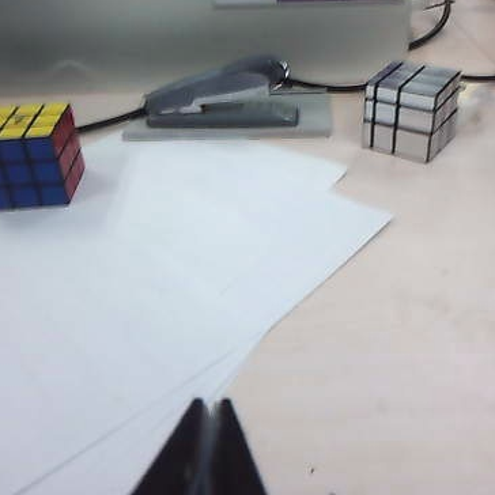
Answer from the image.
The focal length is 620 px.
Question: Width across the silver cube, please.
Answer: About 7.7 centimeters.

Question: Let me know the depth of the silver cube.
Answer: About 46.4 centimeters.

